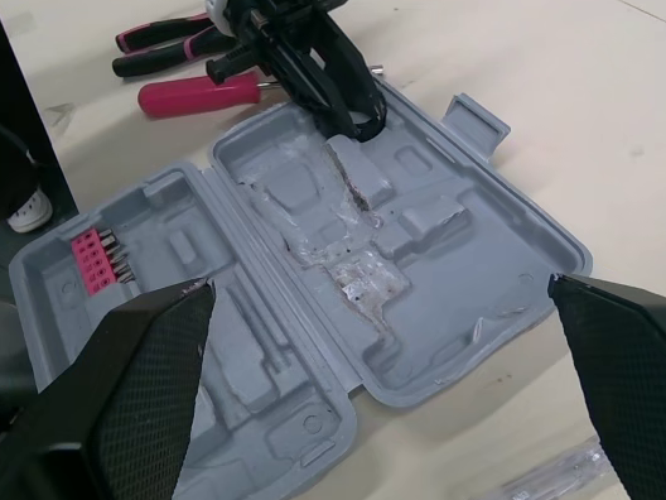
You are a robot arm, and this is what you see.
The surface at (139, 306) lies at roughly 8.0 cm from the camera.
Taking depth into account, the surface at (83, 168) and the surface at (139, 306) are 30.4 cm apart.
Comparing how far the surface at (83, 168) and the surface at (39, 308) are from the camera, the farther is the surface at (83, 168).
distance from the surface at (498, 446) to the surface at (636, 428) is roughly 14.5 cm
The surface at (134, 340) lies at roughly 6.9 cm from the camera.
